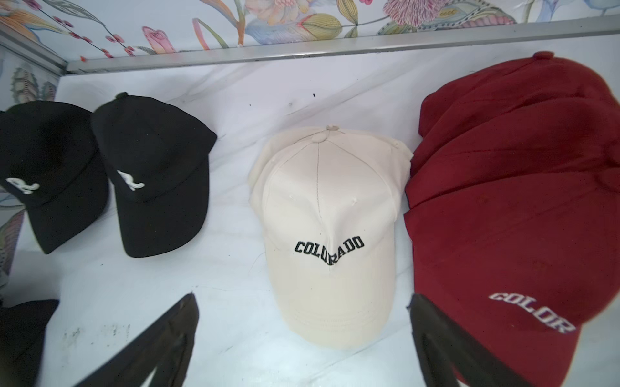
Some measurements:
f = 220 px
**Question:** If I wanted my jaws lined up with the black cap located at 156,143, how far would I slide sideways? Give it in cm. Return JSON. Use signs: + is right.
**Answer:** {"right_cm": -19.5}

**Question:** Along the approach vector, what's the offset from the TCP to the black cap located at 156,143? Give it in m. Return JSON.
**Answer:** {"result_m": 0.214}

